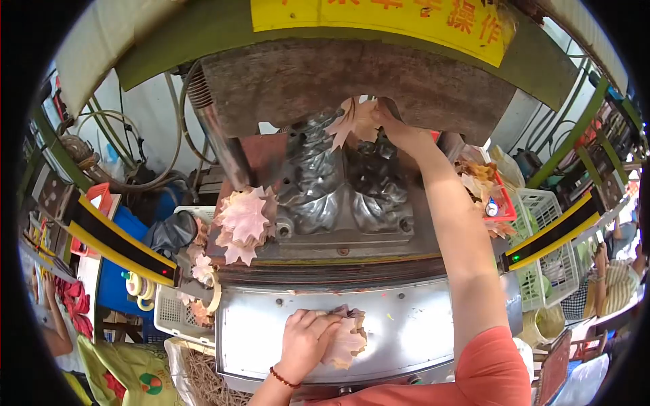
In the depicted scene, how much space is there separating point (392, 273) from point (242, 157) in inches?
13.39

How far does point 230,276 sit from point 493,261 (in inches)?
17.11

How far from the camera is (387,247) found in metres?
0.323

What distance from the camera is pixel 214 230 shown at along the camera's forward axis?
0.324 m

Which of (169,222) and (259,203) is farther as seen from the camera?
(169,222)

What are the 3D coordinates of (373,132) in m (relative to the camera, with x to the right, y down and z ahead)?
(0.065, -0.134, 0.352)

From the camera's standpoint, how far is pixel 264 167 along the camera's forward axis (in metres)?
0.403

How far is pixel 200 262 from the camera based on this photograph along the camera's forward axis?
578 millimetres

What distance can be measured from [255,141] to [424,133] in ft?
1.177

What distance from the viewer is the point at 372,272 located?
1.185 ft

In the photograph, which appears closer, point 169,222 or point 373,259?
point 373,259

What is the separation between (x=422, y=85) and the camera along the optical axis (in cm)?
9.9

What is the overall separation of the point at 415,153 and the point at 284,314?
37.3cm

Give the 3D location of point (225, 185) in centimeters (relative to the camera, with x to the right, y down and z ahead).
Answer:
(-22.0, -4.4, 36.8)

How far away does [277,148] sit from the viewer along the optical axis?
0.428 meters

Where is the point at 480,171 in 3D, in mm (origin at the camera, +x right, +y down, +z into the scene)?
(387, -100, 458)

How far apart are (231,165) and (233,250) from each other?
0.145 metres

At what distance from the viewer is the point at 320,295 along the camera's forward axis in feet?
1.273

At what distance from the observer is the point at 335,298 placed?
394 mm

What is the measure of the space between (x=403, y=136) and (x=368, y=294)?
0.317 meters
